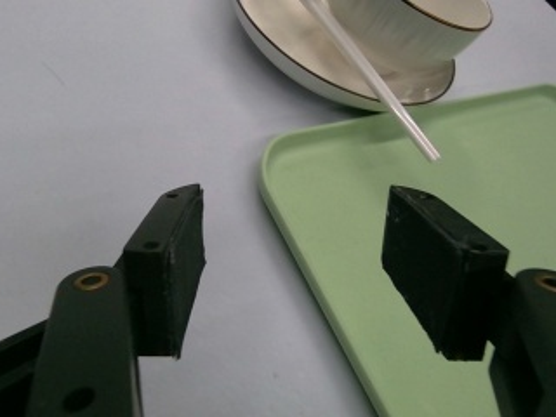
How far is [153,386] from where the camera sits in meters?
0.14

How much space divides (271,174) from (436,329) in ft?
0.46

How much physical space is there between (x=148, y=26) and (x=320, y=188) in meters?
0.15

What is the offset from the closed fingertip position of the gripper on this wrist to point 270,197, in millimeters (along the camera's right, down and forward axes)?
(-8, -8, 80)

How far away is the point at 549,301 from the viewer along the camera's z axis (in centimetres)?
6.7

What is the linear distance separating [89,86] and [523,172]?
12.59 inches

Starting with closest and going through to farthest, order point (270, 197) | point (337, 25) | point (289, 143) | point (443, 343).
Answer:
point (443, 343), point (270, 197), point (289, 143), point (337, 25)

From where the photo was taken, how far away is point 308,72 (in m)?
0.23

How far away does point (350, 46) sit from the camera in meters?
0.24

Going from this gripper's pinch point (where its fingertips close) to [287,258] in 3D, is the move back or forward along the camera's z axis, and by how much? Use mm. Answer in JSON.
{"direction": "forward", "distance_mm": 80}

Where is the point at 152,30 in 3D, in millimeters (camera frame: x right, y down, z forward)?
(-82, -116, 239)

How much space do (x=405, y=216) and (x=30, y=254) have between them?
0.473 ft

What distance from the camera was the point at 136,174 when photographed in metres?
0.18

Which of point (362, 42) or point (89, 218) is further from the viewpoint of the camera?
point (362, 42)

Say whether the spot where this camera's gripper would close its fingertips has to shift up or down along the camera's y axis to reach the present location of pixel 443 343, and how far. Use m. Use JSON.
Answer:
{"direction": "down", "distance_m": 0.026}

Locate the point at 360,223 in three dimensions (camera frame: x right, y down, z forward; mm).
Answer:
(47, 8, 218)

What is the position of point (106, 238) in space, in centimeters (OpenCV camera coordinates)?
(-7.6, 1.3, 16.3)

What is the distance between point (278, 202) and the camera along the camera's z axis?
0.637ft

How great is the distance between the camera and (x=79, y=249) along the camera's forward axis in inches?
6.16

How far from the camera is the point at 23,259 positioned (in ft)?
0.48

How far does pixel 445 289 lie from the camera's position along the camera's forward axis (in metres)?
0.08

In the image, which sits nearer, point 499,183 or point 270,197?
point 270,197

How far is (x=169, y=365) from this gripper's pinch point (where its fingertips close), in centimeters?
8.5

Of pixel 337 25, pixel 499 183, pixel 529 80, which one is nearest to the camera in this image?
pixel 337 25

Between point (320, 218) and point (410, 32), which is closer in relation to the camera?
point (320, 218)

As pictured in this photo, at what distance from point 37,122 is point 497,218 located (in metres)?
0.29

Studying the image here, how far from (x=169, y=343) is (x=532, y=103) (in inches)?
16.63
